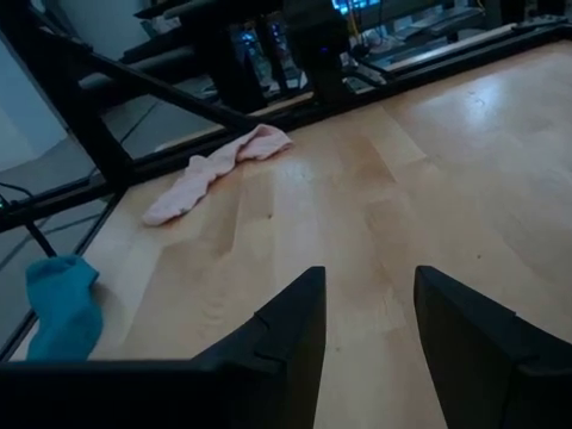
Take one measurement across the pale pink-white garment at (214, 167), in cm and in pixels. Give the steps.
Real size ≈ 21.5 cm
Edge pixels: (144, 213), (276, 128)
Apparent size = √((276 − 144)² + (213 − 128)²) = 157 px
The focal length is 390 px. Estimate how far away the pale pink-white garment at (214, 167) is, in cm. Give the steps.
Depth = focal length × real size / apparent size = 390 × 21.5 / 157 = 53.4 cm
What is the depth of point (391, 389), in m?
0.211
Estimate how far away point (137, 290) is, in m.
0.364
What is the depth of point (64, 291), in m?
0.353
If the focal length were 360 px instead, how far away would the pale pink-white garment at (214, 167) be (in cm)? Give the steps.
Depth = focal length × real size / apparent size = 360 × 21.5 / 157 = 49.3 cm
